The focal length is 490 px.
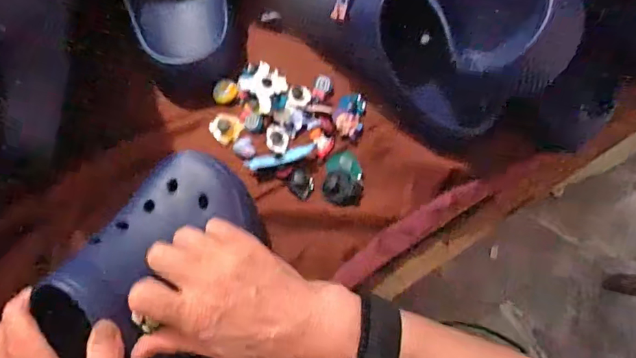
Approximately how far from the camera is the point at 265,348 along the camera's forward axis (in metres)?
0.311

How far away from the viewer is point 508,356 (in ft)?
1.034

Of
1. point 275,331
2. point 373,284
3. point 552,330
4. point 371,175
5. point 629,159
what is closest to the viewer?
point 275,331

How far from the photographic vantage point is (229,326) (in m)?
0.308

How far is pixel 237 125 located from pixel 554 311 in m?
0.794

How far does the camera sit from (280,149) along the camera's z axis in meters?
0.448

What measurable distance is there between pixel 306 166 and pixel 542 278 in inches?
28.46

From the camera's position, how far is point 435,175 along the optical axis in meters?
0.439

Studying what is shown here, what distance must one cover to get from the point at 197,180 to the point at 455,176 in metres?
0.225

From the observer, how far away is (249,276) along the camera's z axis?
0.321 metres

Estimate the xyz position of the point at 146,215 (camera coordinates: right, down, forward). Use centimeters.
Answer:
(-12.7, 2.7, 36.0)

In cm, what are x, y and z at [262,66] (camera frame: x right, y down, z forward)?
(-5.4, -11.0, 47.5)

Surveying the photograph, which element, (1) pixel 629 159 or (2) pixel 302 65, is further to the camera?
(1) pixel 629 159

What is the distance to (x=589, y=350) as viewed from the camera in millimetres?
989

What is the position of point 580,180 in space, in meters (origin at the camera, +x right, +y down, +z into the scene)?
(0.584, 0.004, 1.082)

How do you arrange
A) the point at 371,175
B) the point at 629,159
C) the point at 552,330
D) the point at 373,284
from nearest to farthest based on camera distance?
the point at 373,284
the point at 371,175
the point at 552,330
the point at 629,159

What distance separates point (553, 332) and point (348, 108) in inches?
29.27

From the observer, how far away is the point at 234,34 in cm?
48.4

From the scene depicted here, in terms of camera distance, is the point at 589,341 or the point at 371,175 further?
the point at 589,341

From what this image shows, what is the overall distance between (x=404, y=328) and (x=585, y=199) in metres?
0.926

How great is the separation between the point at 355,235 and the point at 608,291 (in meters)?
0.804

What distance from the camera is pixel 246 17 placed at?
486 millimetres

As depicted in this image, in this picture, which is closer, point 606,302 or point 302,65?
point 302,65
